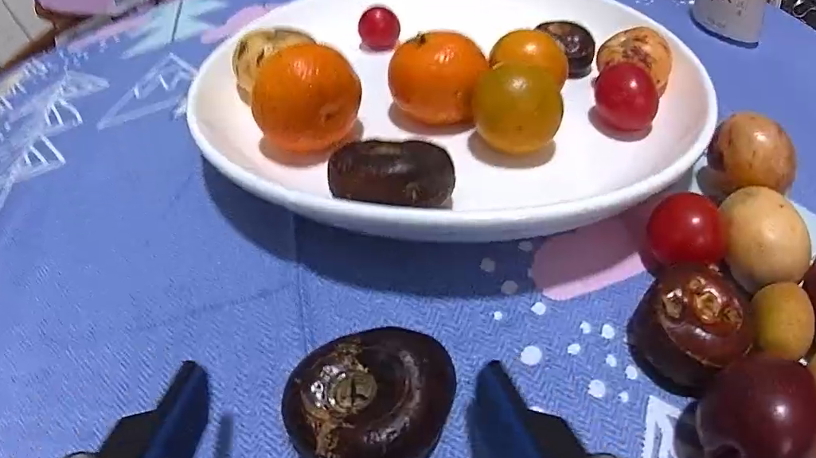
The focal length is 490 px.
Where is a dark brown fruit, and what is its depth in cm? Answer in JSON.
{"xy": [368, 400], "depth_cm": 11.2}
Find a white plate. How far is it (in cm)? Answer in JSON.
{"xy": [597, 174], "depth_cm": 17.8}
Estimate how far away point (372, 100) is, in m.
0.241
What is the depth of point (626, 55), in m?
0.190
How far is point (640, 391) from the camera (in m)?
0.123
